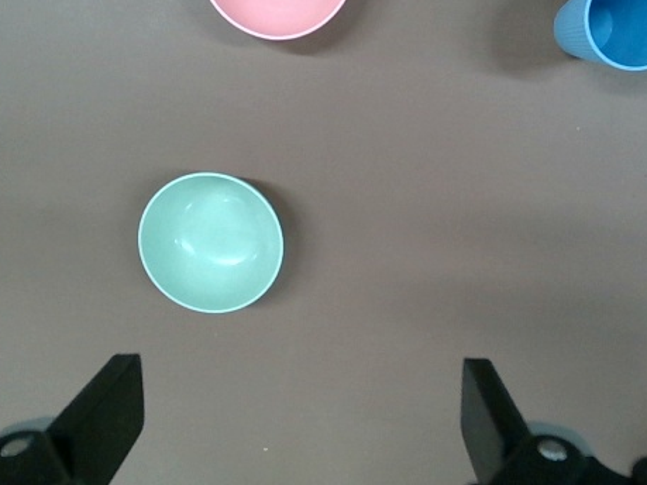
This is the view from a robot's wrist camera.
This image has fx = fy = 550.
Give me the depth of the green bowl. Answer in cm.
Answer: Maybe 55.1 centimetres.
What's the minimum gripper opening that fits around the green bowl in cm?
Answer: Something like 13.6 centimetres.
